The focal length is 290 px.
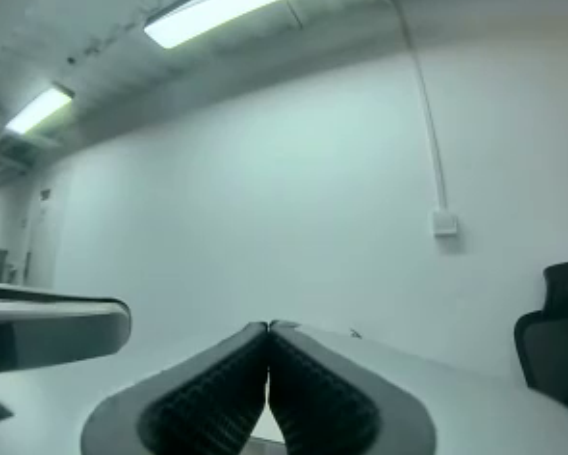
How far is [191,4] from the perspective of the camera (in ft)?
3.31

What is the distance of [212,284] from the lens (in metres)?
1.48

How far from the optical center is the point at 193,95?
185.6 cm

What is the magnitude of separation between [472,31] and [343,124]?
0.82 meters

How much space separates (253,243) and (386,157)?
2.419ft

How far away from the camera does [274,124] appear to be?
58.92 inches

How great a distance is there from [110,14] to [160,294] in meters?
1.77

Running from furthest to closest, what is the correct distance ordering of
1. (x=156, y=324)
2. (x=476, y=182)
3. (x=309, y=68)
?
(x=156, y=324), (x=309, y=68), (x=476, y=182)

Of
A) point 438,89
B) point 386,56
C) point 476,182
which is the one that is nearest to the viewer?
point 476,182

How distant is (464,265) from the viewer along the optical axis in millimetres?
1002

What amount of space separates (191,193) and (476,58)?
65.83 inches

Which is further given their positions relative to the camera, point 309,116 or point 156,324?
point 156,324

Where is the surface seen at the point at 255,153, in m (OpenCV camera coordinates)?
(-0.155, -0.395, 1.514)

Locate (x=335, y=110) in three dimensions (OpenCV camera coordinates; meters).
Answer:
(0.262, -0.568, 1.344)

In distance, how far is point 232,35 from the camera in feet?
5.33

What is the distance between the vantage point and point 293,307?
1.27 meters

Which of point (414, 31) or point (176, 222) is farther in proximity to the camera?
point (176, 222)

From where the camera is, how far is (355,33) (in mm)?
1366

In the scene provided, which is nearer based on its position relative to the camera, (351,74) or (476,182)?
(476,182)

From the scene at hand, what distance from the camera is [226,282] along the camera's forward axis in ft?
4.75

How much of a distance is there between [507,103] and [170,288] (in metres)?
1.91

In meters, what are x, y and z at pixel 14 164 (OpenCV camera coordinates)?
(-3.687, -0.694, 3.030)

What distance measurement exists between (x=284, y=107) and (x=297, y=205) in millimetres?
571
